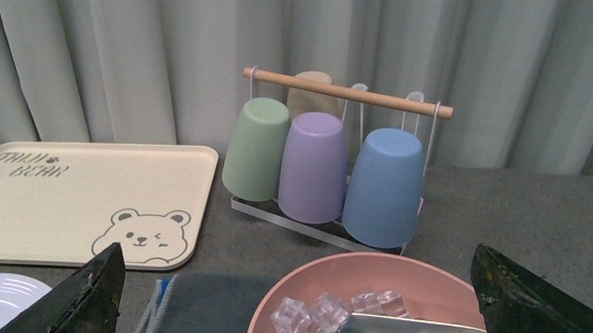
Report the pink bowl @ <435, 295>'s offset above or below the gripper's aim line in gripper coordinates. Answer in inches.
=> The TCP, moving up or down in the gripper's frame to center on the pink bowl @ <435, 295>, needs to go 7.9 in down.
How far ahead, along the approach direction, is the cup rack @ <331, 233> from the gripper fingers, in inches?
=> The forward offset of the cup rack @ <331, 233> from the gripper's fingertips along the gripper's axis is 12.9 in.
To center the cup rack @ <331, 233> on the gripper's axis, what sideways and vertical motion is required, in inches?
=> Aligning the claw with the cup rack @ <331, 233> in gripper coordinates takes 3.3 in right and 10.5 in down.
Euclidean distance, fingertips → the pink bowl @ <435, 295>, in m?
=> From the fingertips, the distance to the pink bowl @ <435, 295> comes to 0.298 m.
